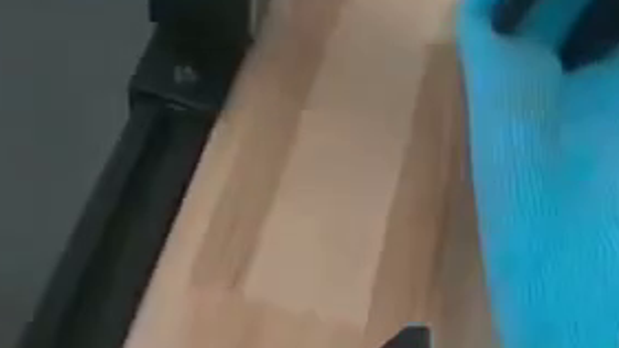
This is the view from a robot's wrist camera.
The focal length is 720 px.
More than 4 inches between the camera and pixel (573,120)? yep
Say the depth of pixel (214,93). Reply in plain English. Looks like 8.6 inches.
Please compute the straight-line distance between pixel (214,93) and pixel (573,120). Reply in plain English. approx 4.4 inches
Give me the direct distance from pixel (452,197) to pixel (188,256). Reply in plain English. About 3.1 inches, straight-line.
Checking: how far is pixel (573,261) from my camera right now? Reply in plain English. 7.7 inches, roughly.
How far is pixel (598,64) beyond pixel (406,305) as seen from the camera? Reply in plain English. It's 1.7 inches deeper.
